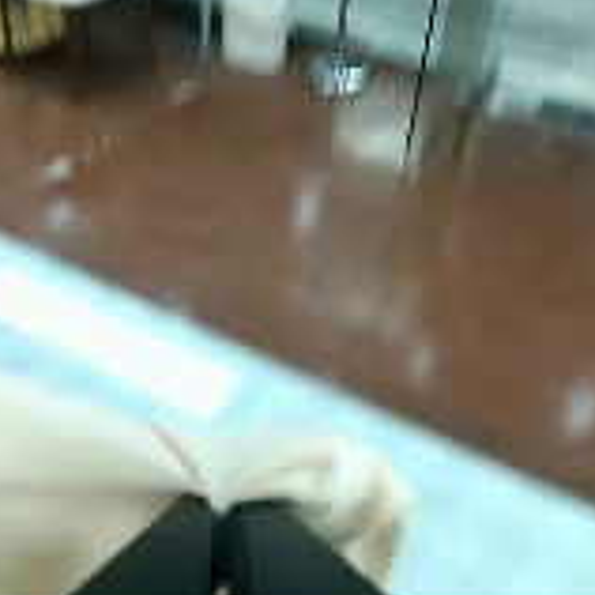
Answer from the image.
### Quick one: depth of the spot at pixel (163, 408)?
About 91.2 centimeters

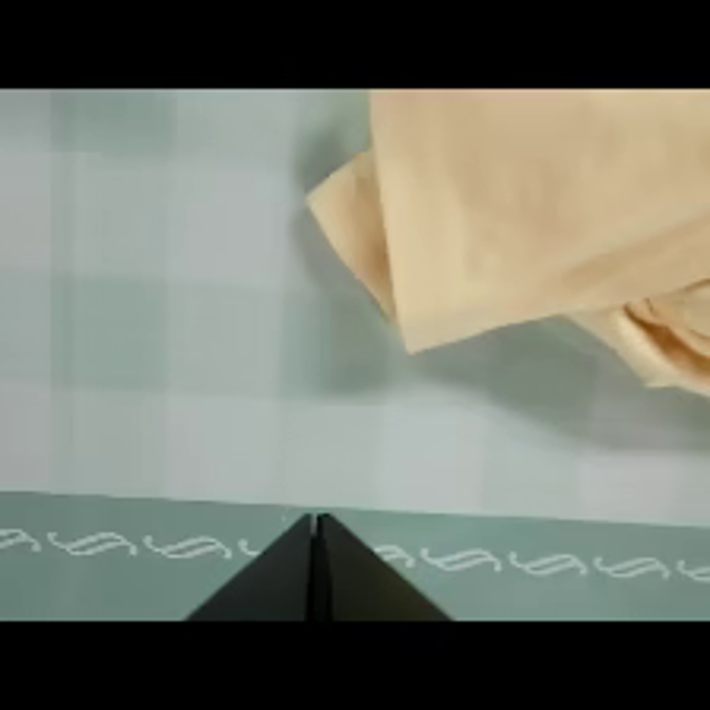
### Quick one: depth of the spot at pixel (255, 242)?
About 25.9 centimeters

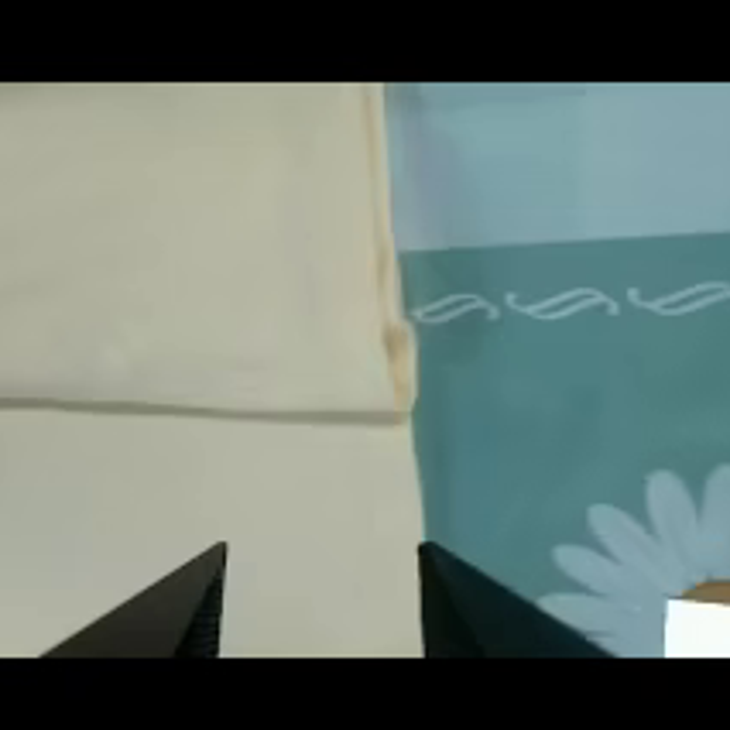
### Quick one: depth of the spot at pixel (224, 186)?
About 26.3 centimeters

